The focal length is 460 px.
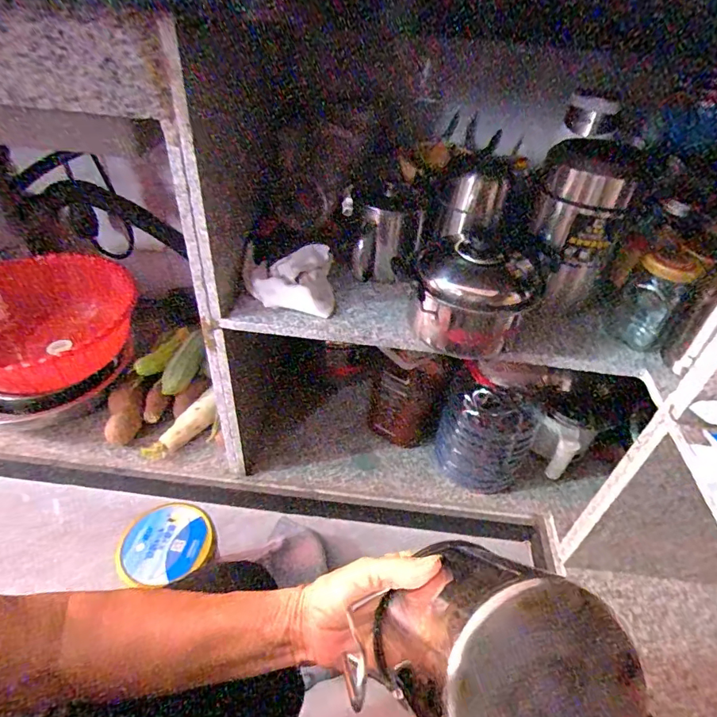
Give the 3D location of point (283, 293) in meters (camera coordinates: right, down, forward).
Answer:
(-0.104, -0.089, 0.636)

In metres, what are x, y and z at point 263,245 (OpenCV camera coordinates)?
(-0.161, -0.192, 0.779)

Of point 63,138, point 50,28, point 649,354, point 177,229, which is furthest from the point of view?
point 177,229

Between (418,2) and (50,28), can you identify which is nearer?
(50,28)

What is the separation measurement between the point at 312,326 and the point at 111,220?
643 mm

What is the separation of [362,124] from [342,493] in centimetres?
67.2

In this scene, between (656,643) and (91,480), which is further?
(91,480)

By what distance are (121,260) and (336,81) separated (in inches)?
26.90

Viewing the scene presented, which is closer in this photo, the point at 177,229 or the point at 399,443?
the point at 399,443

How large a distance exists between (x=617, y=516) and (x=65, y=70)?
0.857m

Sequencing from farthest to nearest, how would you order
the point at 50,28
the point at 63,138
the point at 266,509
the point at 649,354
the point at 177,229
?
1. the point at 177,229
2. the point at 266,509
3. the point at 649,354
4. the point at 63,138
5. the point at 50,28

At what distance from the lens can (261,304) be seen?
0.648 metres

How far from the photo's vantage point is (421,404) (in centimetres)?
89.2

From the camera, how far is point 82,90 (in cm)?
46.2

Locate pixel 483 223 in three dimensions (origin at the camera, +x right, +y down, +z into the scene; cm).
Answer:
(17.6, -19.0, 64.6)

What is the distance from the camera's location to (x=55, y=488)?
902 mm

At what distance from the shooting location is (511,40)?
734 millimetres

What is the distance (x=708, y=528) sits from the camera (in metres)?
0.650

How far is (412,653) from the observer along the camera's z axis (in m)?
0.304

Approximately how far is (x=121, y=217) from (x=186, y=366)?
35.6 centimetres

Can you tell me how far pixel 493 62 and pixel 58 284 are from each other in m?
0.950

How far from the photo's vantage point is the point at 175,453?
88.3 cm

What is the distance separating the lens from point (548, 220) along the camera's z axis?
626 mm
